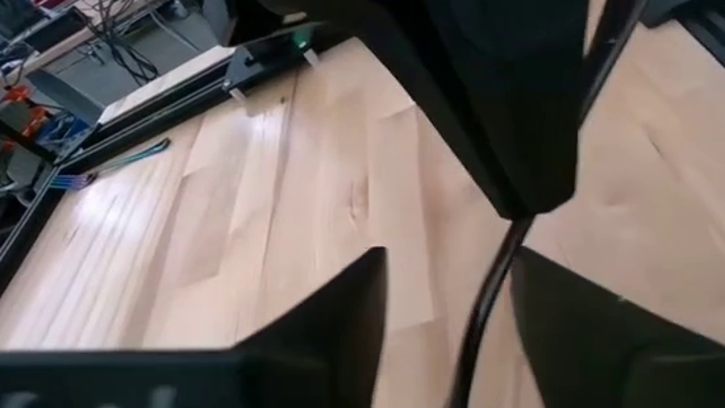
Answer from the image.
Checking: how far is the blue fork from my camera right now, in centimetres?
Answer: 59.1
